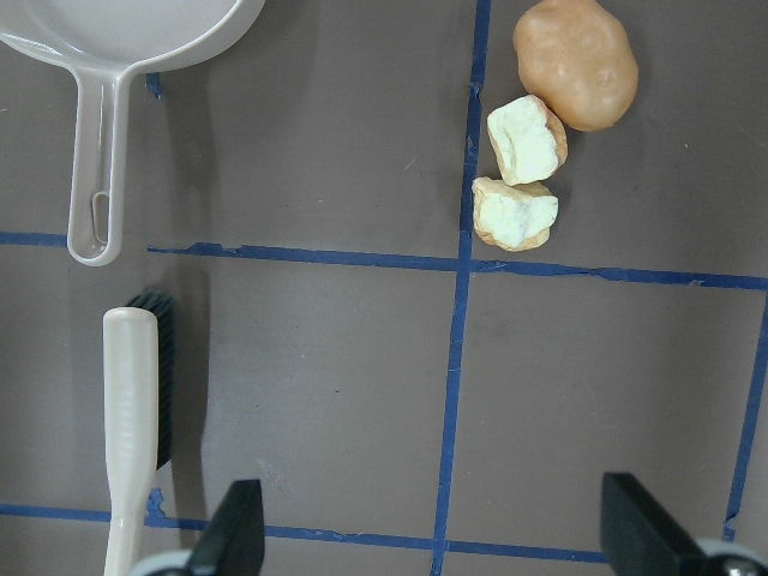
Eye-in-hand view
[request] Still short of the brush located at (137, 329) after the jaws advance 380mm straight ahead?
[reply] no
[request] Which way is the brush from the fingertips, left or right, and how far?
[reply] Around 191mm left.
